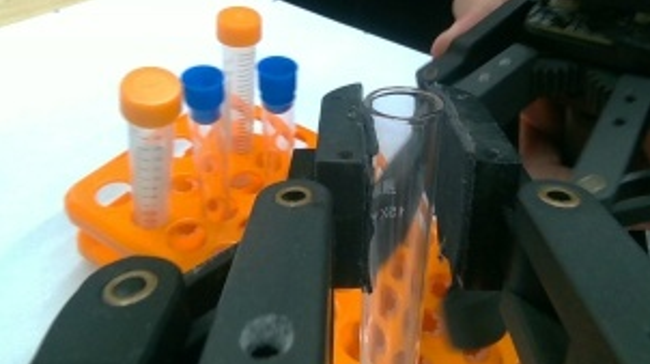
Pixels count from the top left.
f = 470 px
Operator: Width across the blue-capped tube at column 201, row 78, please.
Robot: 0.014 metres
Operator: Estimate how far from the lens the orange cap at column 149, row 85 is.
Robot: 0.160 metres
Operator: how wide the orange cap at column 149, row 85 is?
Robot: 0.018 metres
